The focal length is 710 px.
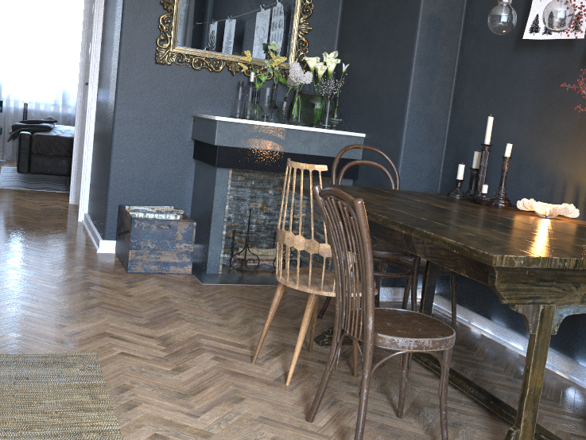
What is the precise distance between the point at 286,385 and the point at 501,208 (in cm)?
126

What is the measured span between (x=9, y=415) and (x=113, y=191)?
258 cm

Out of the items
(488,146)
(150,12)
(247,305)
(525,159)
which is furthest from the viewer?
(150,12)

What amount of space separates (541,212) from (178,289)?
2.03m

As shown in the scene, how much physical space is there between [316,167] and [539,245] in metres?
0.90

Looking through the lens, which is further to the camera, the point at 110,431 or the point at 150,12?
the point at 150,12

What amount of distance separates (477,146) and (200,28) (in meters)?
1.98

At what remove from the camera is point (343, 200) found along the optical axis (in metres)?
2.07

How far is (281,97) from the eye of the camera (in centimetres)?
495

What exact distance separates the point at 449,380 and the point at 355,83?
2459mm

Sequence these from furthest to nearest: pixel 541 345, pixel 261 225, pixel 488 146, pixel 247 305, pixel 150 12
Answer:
1. pixel 261 225
2. pixel 150 12
3. pixel 247 305
4. pixel 488 146
5. pixel 541 345

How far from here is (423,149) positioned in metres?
4.17

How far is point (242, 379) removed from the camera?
2.72 m

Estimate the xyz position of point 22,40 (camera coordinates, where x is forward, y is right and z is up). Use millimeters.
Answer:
(9461, -3582, 2374)

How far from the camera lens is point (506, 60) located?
12.2ft

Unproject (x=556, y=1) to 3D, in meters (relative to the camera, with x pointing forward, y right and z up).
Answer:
(2.46, 0.93, 0.77)

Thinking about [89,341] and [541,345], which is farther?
[89,341]

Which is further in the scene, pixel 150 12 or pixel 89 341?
pixel 150 12

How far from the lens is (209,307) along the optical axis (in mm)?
3656

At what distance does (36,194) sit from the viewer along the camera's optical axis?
6.90 meters

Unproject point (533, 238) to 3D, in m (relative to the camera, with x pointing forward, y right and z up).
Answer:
(2.21, 0.77, -0.06)

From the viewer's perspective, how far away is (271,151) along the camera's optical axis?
14.3ft

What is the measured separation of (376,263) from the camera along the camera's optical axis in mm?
4316
